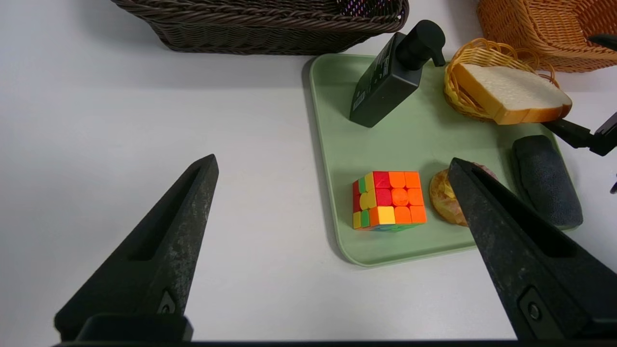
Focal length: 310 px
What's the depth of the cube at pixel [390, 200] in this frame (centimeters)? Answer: Approximately 31 centimeters.
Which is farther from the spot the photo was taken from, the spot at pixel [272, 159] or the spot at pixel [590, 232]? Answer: The spot at pixel [590, 232].
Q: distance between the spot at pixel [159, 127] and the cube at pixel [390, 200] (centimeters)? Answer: Approximately 25 centimeters.
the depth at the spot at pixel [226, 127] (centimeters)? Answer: Approximately 35 centimeters.
